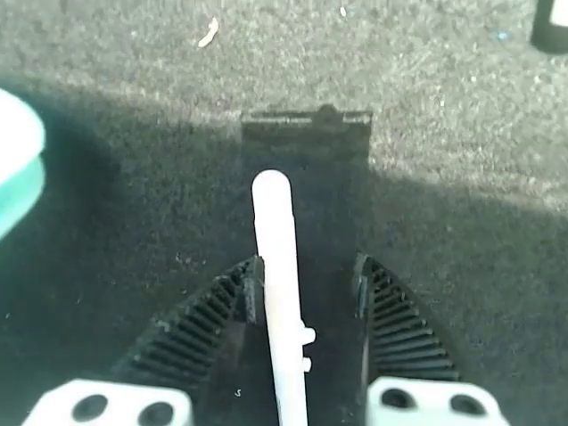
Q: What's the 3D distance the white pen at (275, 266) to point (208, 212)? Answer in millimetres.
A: 30
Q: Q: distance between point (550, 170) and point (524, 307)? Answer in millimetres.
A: 55
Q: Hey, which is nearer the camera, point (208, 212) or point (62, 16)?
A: point (62, 16)
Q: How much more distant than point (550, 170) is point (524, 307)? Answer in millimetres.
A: 24
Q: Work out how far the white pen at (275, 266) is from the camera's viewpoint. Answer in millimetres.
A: 129
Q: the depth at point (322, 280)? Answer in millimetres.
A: 148
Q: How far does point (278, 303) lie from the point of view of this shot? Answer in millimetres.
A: 131
